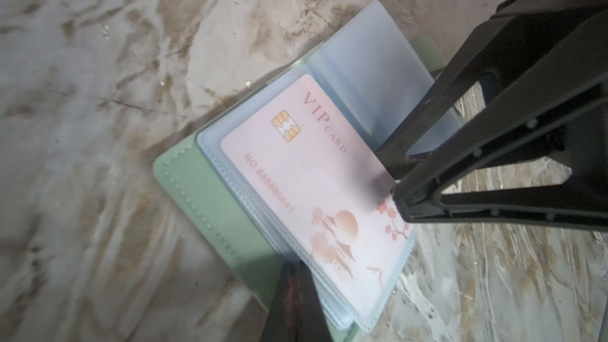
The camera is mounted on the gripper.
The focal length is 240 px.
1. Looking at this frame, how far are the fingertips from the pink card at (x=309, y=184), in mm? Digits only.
36
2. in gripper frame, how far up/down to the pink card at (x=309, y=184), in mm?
up by 28
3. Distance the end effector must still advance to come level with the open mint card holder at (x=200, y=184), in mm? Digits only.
13
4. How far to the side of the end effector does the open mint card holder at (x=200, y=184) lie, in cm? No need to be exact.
left by 3
